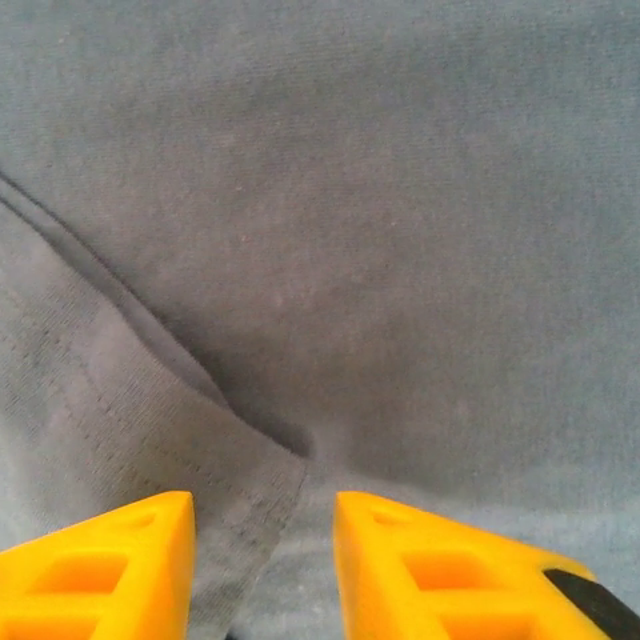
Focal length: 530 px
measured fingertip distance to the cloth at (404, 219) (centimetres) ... 6
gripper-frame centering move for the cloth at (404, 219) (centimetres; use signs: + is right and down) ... 2, -5
